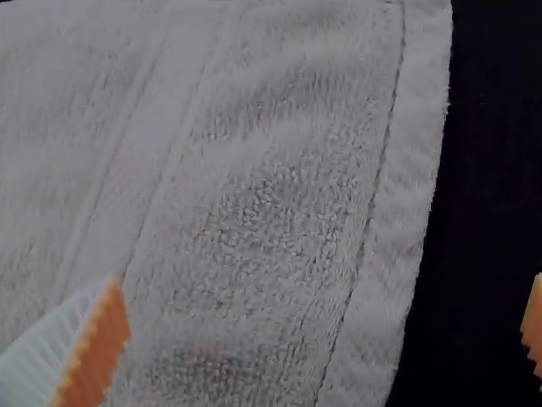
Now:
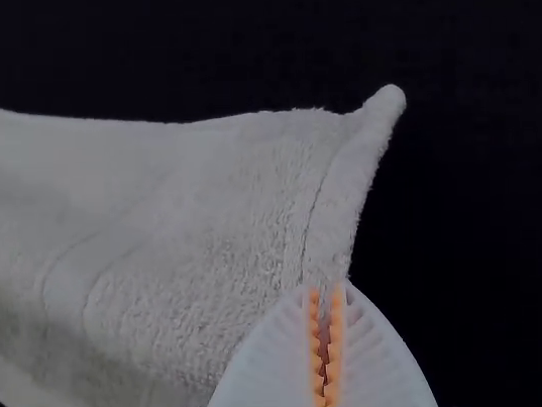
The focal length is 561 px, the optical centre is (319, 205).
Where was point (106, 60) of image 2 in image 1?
out of view
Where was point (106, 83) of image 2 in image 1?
out of view
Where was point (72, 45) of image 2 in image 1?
out of view
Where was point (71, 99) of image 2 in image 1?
out of view
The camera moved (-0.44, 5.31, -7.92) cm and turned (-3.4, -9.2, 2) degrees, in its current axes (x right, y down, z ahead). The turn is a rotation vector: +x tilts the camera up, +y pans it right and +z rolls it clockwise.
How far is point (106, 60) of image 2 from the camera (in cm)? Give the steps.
In image 1: out of view, so can't triangulate
Estimated depth: about 28.5 cm
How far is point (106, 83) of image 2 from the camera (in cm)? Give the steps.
In image 1: out of view, so can't triangulate
Estimated depth: about 27.7 cm
